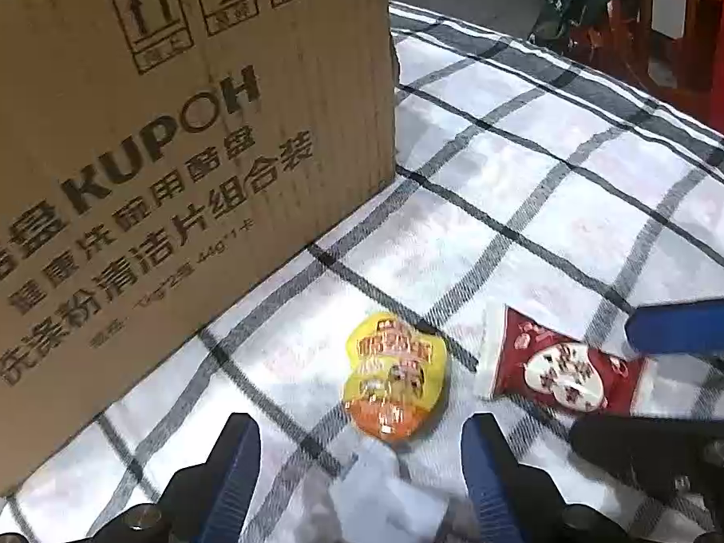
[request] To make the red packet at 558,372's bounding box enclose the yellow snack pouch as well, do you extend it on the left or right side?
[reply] left
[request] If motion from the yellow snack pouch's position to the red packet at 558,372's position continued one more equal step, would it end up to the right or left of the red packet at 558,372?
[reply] right
